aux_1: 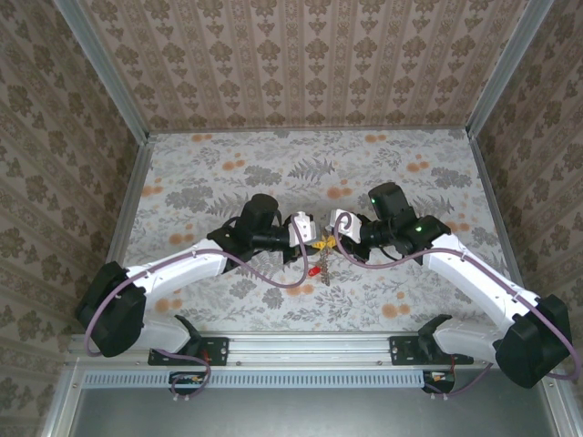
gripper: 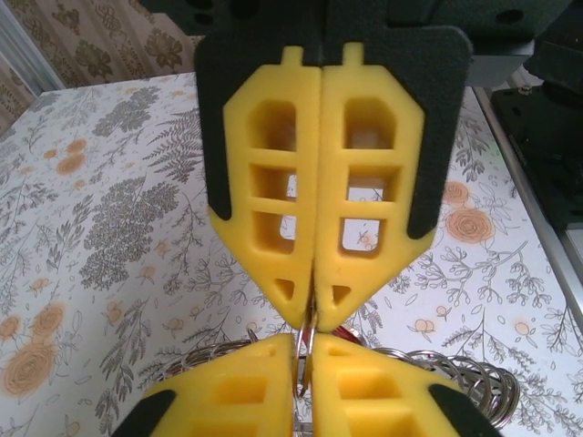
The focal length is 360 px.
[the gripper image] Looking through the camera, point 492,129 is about 38.8 centimetres away.
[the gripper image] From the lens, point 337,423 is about 5.6 centimetres away.
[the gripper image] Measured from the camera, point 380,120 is 7.4 centimetres away.
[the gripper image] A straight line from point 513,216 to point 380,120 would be 29.9 centimetres long.
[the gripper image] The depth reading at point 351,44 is 6.4 centimetres.
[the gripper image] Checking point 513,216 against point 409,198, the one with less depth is point 409,198.
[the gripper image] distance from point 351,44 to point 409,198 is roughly 3.1 centimetres
